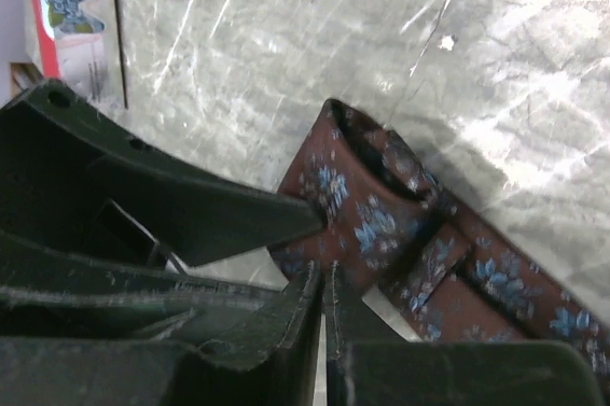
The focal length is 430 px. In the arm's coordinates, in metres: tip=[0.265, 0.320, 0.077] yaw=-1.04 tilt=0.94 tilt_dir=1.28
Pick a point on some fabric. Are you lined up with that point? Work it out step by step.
Fabric: pixel (400, 234)
Where the gripper would land, going straight down: (398, 243)
Gap right in the picture ≈ 0.016 m
Gap up in the picture ≈ 0.011 m
Picture right, in the arm's axes = (cos(yaw), sin(yaw)) = (cos(-1.04), sin(-1.04)) = (0.506, -0.862)
Picture up, in the arm's axes = (-sin(yaw), cos(yaw)) = (0.862, 0.506)
Move = gap right × picture right + gap up × picture up = 0.016 × (0.506, -0.862) + 0.011 × (0.862, 0.506) = (0.018, -0.008) m
Target = tip + move = (0.265, 0.320) + (0.018, -0.008) = (0.283, 0.312) m
Length of the move = √(0.018² + (-0.008)²) = 0.01970 m
Lined up (within 0.02 m)? 0.01970 < 0.02, so yes
